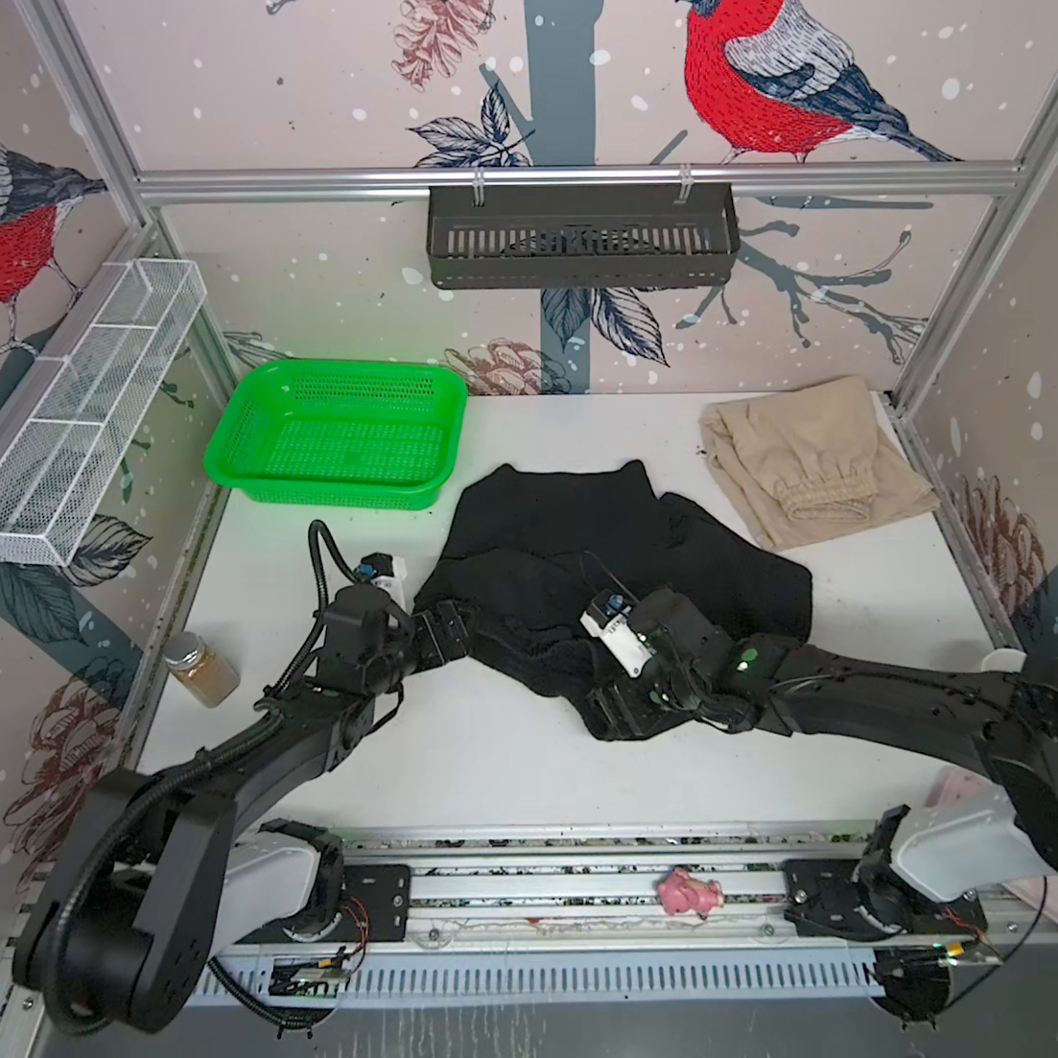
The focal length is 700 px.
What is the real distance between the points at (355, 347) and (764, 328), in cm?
69.4
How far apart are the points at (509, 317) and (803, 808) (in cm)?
80.3
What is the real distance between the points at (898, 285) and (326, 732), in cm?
102.0
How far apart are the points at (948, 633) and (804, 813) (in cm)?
33.1
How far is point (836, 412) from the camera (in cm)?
114.9
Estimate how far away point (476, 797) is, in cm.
83.0
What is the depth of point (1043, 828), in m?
0.443
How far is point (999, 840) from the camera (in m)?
0.510
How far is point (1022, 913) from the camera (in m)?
0.738
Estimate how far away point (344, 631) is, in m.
0.681
